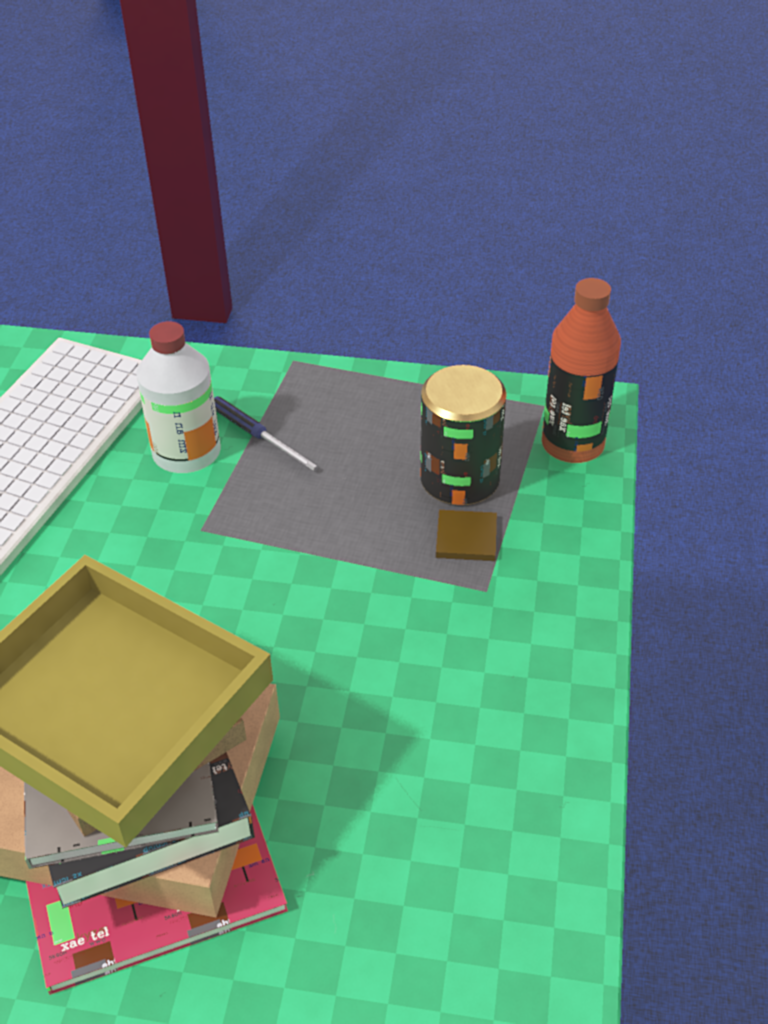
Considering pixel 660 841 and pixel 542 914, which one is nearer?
pixel 542 914

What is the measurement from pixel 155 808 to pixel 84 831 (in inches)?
2.10

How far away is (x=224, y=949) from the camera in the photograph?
33.43 inches

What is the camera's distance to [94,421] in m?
1.205

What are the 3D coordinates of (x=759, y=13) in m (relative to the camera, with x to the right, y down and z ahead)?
(1.114, -1.479, 3.708)

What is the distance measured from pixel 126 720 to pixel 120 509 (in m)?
0.349

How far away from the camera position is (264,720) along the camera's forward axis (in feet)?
3.001

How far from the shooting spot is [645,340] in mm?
2628

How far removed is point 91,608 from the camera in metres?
0.899

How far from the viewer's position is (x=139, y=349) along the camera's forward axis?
4.285 feet

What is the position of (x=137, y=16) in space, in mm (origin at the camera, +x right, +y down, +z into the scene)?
(-437, -878, 2214)

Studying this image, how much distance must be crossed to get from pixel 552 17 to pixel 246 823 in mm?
3375

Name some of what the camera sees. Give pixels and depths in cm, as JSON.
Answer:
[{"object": "can", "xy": [462, 434], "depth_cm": 107.4}]

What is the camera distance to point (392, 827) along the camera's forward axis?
91.2 centimetres

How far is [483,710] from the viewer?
3.227 feet

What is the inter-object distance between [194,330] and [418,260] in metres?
0.545

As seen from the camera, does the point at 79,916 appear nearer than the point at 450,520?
Yes
